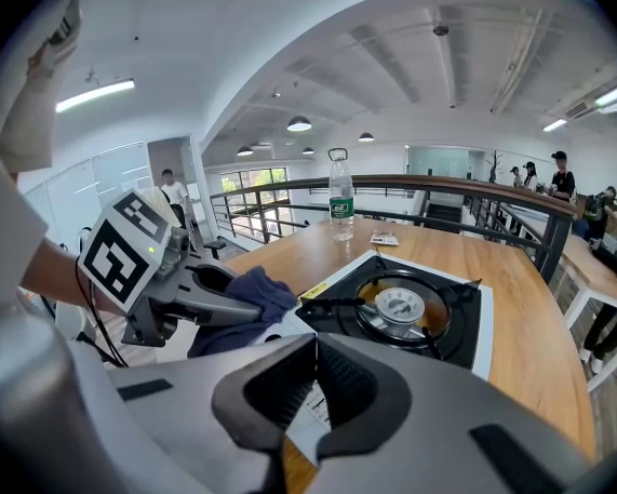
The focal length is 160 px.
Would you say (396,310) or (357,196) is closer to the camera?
(396,310)

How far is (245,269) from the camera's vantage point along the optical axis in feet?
1.70

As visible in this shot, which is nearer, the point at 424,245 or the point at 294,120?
the point at 424,245

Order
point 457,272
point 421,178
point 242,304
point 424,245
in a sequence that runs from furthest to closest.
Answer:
point 421,178 → point 424,245 → point 457,272 → point 242,304

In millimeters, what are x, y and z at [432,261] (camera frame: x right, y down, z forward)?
(373, 41, 412)

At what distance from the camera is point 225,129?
13.952ft

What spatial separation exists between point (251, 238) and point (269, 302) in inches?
116.67

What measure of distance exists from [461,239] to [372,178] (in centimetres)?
57.1

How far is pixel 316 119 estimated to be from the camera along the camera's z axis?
4.82 metres

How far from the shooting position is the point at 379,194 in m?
5.80

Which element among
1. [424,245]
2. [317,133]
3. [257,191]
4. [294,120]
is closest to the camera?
[424,245]

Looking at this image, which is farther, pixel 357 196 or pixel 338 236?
pixel 357 196

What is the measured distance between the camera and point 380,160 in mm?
5333

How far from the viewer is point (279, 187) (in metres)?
1.52

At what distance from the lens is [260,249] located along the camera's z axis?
663 millimetres

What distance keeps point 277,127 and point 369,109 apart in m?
3.18

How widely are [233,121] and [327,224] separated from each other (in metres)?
5.26

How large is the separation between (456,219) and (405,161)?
2.65 metres

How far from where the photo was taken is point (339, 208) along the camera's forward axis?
0.57m

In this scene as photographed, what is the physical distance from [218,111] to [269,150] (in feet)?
14.23

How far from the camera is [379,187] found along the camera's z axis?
85.9 centimetres

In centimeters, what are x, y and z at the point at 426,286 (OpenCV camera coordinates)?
(18.2, 6.2, 21.3)

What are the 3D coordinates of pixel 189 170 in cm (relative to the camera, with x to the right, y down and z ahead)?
(-253.9, -162.9, 291.0)
